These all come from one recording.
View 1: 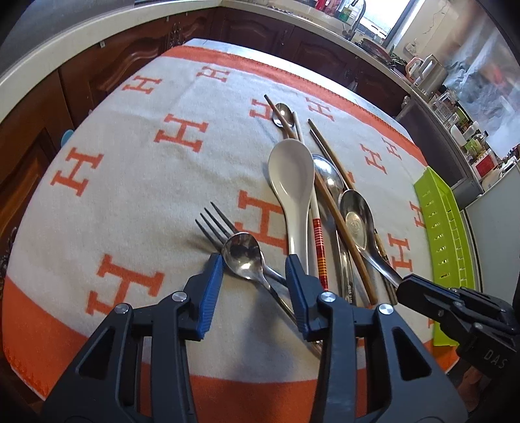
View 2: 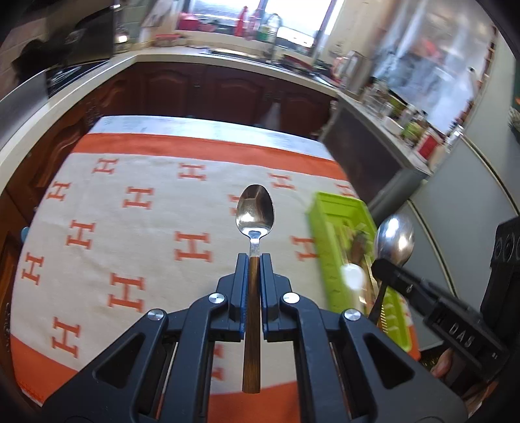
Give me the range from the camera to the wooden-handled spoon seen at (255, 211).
around 0.146 metres
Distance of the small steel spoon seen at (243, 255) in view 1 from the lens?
around 0.125 metres
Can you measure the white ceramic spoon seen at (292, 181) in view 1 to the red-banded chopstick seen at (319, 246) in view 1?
around 0.058 metres
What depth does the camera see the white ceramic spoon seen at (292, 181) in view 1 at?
around 0.165 metres
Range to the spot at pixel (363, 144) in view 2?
around 0.796 metres
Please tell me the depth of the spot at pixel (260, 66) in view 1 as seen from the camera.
around 0.306 metres
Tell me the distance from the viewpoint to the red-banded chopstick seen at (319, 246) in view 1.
around 0.141 metres
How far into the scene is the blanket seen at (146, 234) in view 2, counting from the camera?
around 0.239 metres
